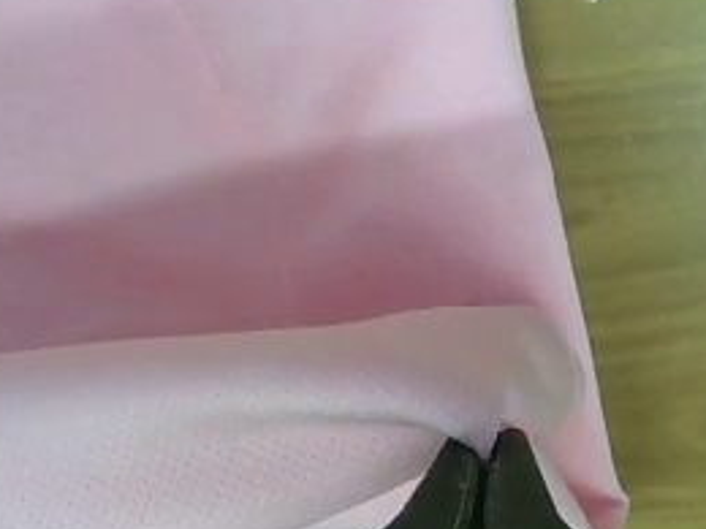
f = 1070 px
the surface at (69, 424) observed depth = 7 inches
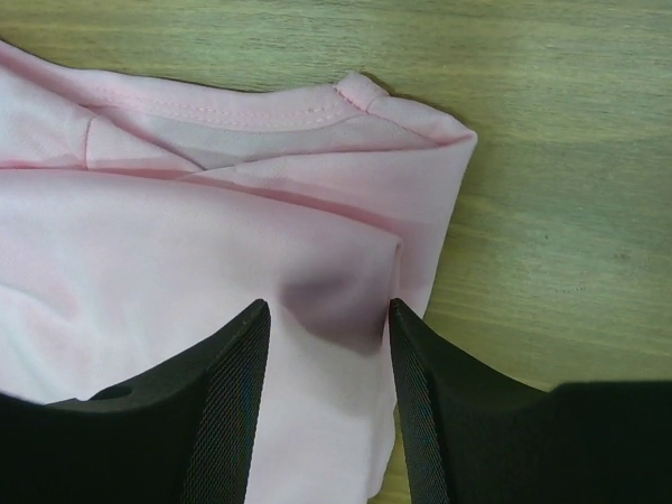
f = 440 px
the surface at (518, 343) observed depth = 7 inches
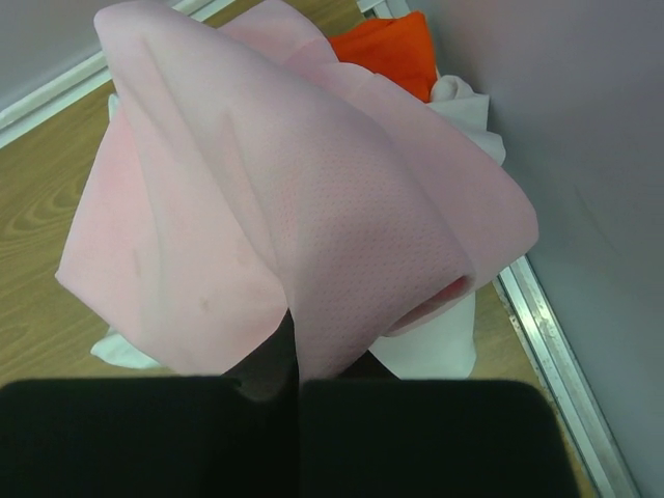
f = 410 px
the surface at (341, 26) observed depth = 11 inches
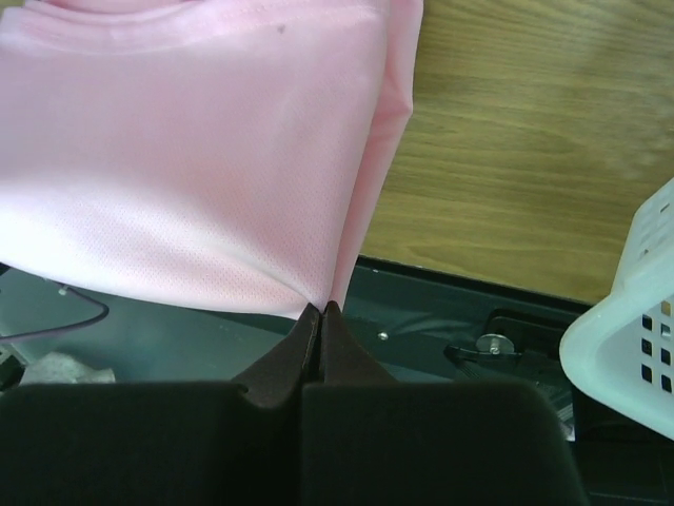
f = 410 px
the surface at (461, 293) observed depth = 13 inches
